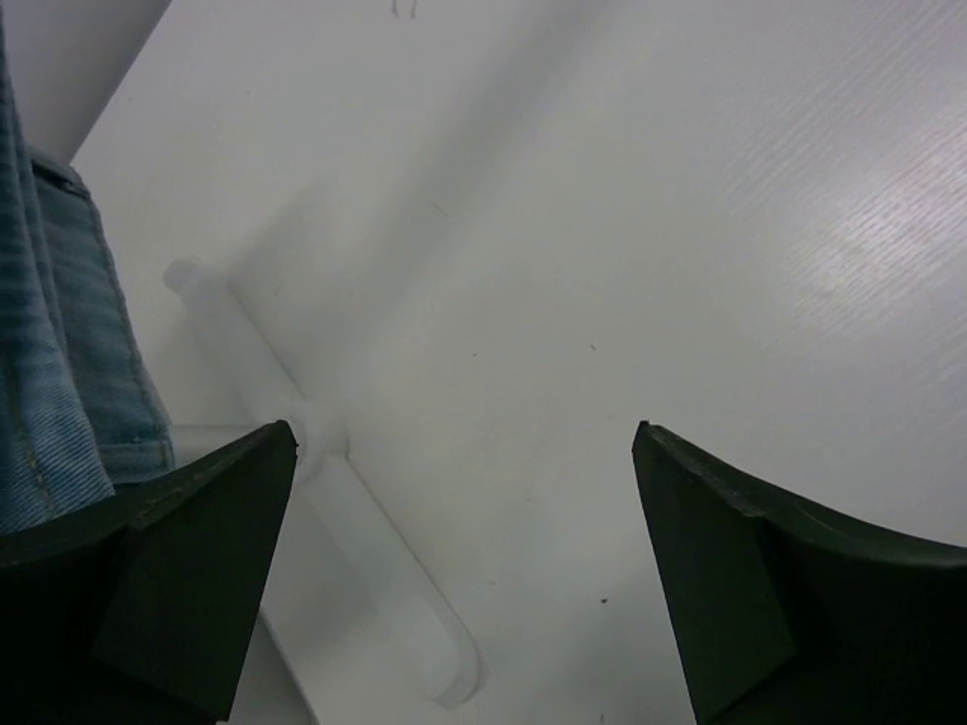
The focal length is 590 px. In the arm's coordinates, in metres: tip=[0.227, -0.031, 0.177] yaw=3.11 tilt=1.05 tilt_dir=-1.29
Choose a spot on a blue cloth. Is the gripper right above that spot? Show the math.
Blue cloth: at (76, 393)
Where the gripper would land: (637, 427)
Error right in the image ≈ -0.102 m
Error up in the image ≈ 0.013 m
Image right, in the arm's axes = (cos(yaw), sin(yaw)) = (cos(3.11), sin(3.11)) = (-1.000, 0.032)
Image up, in the arm's axes = (-sin(yaw), cos(yaw)) = (-0.032, -1.000)
Move = error right × image right + error up × image up = -0.102 × (-1.000, 0.032) + 0.013 × (-0.032, -1.000) = (0.102, -0.016) m
Goal = tip + move = (0.227, -0.031) + (0.102, -0.016) = (0.329, -0.047) m
Length of the move = √(0.102² + (-0.016)²) = 0.103 m
Lined up (within 0.02 m)? 0.103 ≥ 0.02, so no
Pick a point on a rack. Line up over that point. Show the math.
Rack: at (380, 561)
Where the gripper would land: (637, 427)
Error right in the image ≈ -0.155 m
Error up in the image ≈ -0.079 m
Image right, in the arm's axes = (cos(yaw), sin(yaw)) = (cos(3.11), sin(3.11)) = (-1.000, 0.032)
Image up, in the arm's axes = (-sin(yaw), cos(yaw)) = (-0.032, -1.000)
Move = error right × image right + error up × image up = -0.155 × (-1.000, 0.032) + (-0.079) × (-0.032, -1.000) = (0.158, 0.074) m
Goal = tip + move = (0.227, -0.031) + (0.158, 0.074) = (0.385, 0.043) m
Length of the move = √(0.158² + 0.074²) = 0.174 m
Lined up already (within 0.02 m)? 0.174 ≥ 0.02, so no
